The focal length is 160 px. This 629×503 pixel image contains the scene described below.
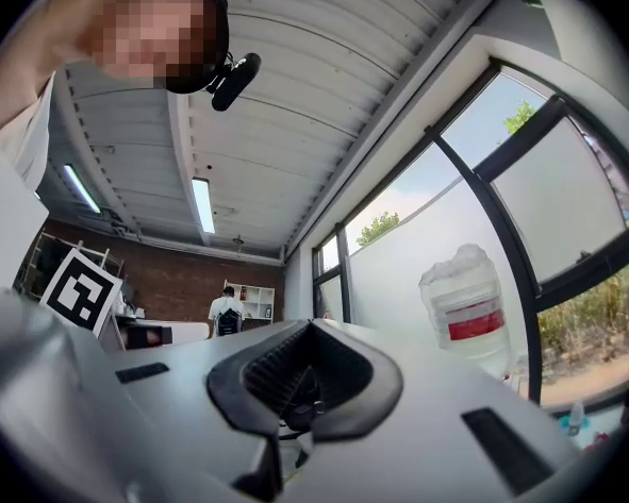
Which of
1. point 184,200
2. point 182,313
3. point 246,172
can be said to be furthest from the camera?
point 182,313

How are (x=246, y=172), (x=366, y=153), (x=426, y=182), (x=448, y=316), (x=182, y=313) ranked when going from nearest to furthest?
(x=448, y=316)
(x=426, y=182)
(x=366, y=153)
(x=246, y=172)
(x=182, y=313)

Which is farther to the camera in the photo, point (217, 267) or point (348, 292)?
point (217, 267)

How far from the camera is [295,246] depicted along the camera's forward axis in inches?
124.56

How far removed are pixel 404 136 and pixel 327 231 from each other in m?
1.677

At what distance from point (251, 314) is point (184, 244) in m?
1.955

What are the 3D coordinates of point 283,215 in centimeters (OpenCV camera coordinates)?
(-51.0, -59.8, 257.4)

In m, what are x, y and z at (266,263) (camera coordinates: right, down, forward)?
(-1.071, 0.268, 3.499)

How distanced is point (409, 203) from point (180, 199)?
10.266 ft

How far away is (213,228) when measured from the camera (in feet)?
7.248

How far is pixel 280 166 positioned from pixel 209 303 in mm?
2918

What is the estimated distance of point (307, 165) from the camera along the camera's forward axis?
5.650ft

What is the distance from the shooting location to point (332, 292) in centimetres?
238.8

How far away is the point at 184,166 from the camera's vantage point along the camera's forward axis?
134.6cm

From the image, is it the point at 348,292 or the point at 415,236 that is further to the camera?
the point at 348,292

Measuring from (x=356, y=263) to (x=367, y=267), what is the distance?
214 mm

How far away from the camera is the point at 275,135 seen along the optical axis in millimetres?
1362

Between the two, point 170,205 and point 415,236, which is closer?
point 415,236

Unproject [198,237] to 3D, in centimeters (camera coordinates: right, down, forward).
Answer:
(-259.7, -28.6, 310.4)

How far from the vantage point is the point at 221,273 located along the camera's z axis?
3149mm

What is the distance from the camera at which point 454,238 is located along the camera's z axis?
0.913 m

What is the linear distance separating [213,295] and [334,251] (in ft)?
8.499

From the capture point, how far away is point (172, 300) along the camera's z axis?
8.276 feet
